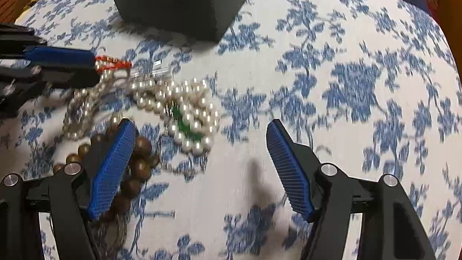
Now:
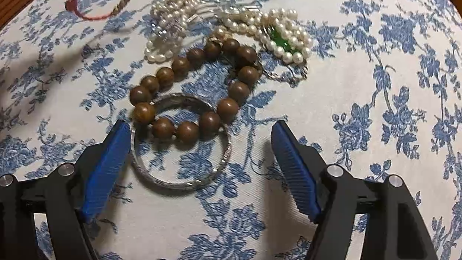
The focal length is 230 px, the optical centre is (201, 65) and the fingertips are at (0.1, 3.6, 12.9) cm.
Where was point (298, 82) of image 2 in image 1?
[195, 175]
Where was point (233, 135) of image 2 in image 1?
[124, 223]
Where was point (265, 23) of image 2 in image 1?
[170, 102]
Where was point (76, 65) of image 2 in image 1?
[18, 132]
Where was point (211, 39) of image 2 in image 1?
[113, 123]
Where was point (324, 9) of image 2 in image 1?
[254, 69]
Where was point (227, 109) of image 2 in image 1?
[119, 203]
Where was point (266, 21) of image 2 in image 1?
[171, 99]
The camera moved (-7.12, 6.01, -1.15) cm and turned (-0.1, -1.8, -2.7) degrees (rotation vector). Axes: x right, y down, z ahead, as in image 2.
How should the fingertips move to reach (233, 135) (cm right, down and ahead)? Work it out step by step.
Same point in image 1: (124, 223)
Lens distortion: too large to triangulate
Depth ~ 13.2 cm
Right of the camera ~ 1.9 cm
Down from the camera ~ 4.2 cm
Offset = (right, down, depth) - fingertips = (1.9, 4.2, 13.2) - (0.1, 3.6, 12.9) = (1.8, 0.6, 0.3) cm
Between the fingers? yes
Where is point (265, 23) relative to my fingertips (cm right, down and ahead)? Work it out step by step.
Same point in image 1: (170, 102)
Lens distortion: small
Corrected for the turn = (170, 102) rotated by (0.1, 1.8, 2.7) degrees = (176, 100)
Disparity in x = 176 - 265 = -89 px
Pixels from centre = 176 - 201 = -25 px
Depth = (focal length * move right - pixels from centre * move ahead) / disparity = (230 * (-7.12) - (-25) * (-1.15)) / (-89) = (-1637.6 - 28.75) / (-89) = -1666.35 / (-89) = 18.7 cm
Right of the camera ~ 5.5 cm
Down from the camera ~ -3.6 cm
Offset = (right, down, depth) - fingertips = (5.5, -3.6, 18.7) - (0.1, 3.6, 12.9) = (5.4, -7.2, 5.8) cm
Between the fingers? no
